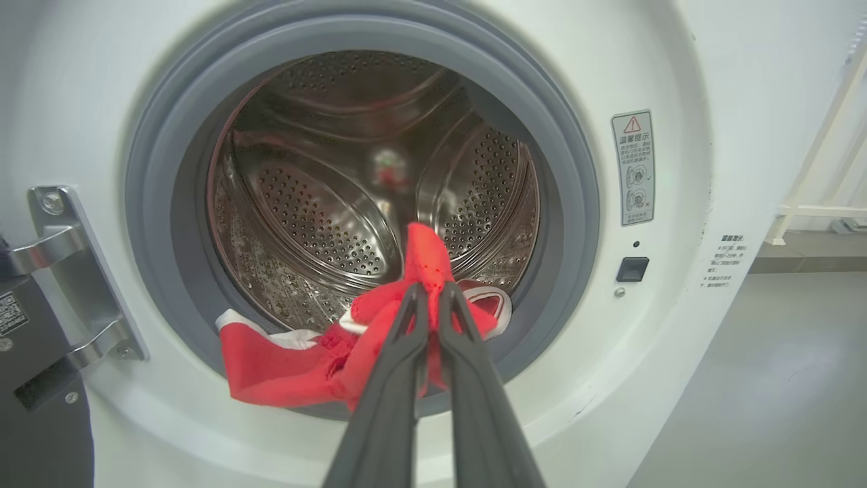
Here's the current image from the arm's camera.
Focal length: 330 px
Which side of centre, right or left, is the only one the metal hinge is absent from?
Right

If you ran np.flipud on the photo, which side would the metal hinge appear on, right or left?
Left

